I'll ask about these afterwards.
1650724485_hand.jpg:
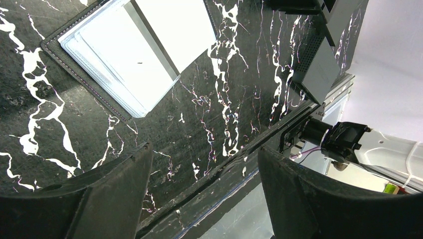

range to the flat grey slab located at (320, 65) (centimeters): 45
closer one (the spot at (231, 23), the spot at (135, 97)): spot at (135, 97)
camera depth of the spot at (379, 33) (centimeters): 58
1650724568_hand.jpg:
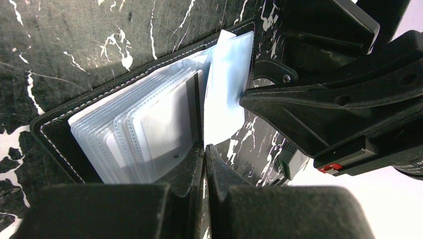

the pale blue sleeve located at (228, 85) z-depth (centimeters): 17
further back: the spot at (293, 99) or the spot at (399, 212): spot at (399, 212)
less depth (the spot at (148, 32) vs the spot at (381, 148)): spot at (148, 32)
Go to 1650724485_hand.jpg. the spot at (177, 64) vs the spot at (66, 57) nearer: spot at (66, 57)
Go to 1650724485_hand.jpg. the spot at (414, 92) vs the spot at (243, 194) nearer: spot at (243, 194)
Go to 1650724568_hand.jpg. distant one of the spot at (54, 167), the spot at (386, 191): spot at (386, 191)
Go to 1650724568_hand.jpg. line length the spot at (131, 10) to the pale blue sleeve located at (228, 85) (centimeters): 9
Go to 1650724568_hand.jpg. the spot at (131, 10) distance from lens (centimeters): 10
